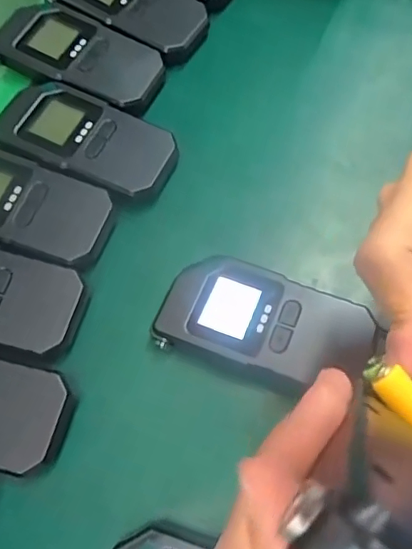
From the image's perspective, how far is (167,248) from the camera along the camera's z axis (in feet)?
1.076

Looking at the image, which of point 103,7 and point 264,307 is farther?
point 103,7

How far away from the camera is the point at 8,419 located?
286 millimetres

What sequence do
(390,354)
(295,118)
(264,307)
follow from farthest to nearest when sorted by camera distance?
1. (295,118)
2. (264,307)
3. (390,354)

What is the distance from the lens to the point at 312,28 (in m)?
0.389

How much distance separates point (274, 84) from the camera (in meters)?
0.379

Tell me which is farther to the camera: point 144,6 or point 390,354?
point 144,6

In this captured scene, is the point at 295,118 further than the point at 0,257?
Yes

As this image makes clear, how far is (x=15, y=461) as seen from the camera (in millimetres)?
278

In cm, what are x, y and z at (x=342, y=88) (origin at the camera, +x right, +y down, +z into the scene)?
(10.3, -14.0, 37.7)

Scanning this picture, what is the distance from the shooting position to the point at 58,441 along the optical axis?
0.287 metres

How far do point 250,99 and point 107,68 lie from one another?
0.340ft

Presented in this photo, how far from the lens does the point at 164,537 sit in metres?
0.259

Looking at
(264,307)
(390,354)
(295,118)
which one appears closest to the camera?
(390,354)

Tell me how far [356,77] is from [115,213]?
8.28 inches

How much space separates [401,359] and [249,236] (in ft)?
0.633

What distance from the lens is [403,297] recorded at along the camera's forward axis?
0.150 metres

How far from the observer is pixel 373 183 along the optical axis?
0.344 m

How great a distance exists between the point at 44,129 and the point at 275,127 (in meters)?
0.159

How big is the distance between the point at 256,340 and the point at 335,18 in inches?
10.59

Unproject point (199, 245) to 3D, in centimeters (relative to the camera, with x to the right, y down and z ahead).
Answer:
(-0.4, -1.9, 33.0)

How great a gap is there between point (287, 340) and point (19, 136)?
215 millimetres

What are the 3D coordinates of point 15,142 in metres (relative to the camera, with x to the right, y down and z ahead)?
(-0.123, -0.086, 0.343)
